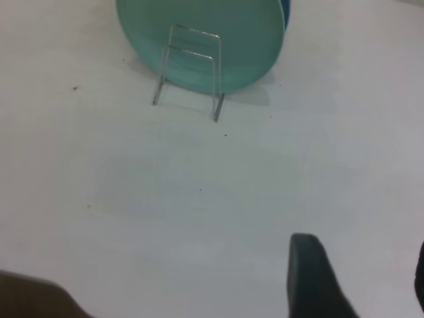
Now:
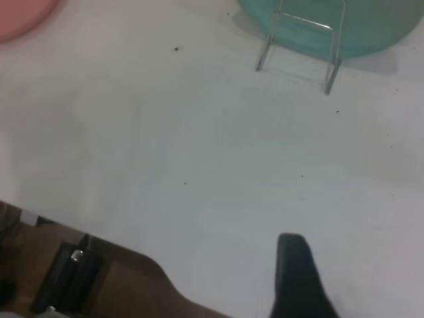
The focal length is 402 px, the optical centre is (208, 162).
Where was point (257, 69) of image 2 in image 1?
[152, 104]
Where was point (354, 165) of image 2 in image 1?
[244, 178]
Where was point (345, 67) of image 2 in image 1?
[228, 100]
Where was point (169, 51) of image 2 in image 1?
[68, 90]
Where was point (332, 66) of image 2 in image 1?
[217, 99]
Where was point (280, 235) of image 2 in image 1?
[186, 245]
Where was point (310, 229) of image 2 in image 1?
[212, 236]
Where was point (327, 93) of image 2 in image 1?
[216, 121]
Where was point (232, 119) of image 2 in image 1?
[133, 146]
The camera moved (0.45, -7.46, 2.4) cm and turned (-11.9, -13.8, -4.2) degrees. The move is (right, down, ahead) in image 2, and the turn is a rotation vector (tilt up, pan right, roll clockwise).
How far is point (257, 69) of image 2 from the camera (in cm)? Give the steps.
In image 1: (152, 104)
Lens distortion: small
With the camera's turn undone = (152, 104) rotated by (11.9, 13.8, 4.2) degrees = (257, 14)
Disparity in y = 14 - 69 = -55 px
Pixels from centre = 14 - 162 = -148 px
Depth = (focal length × move down - pixels from centre × move ahead) / disparity = (402 × (-7.46) - (-148) × 2.4) / (-55) = (-2998.92 - (-355.2)) / (-55) = -2643.72 / (-55) = 48.1 cm
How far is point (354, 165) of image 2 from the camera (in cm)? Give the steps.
In image 1: (244, 178)
Lens distortion: small
With the camera's turn undone = (244, 178) rotated by (11.9, 13.8, 4.2) degrees = (349, 99)
Disparity in y = 99 - 165 = -66 px
Pixels from centre = 99 - 162 = -63 px
Depth = (focal length × move down - pixels from centre × move ahead) / disparity = (402 × (-7.46) - (-63) × 2.4) / (-66) = (-2998.92 - (-151.2)) / (-66) = -2847.72 / (-66) = 43.1 cm
